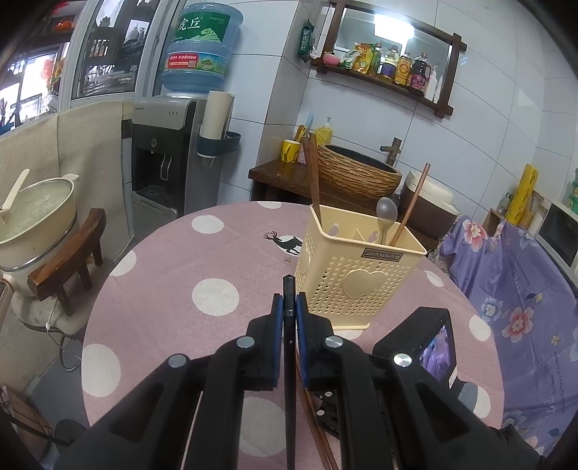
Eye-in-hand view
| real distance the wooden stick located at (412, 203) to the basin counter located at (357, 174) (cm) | 51.1 |
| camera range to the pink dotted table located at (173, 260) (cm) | 33.6 |
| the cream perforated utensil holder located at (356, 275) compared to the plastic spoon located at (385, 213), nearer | cream perforated utensil holder |
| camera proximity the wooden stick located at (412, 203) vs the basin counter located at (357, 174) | wooden stick |
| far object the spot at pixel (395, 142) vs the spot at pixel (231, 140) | spot at pixel (395, 142) |
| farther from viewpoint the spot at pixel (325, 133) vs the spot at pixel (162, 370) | spot at pixel (325, 133) |
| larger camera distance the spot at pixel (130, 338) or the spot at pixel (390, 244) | spot at pixel (390, 244) |
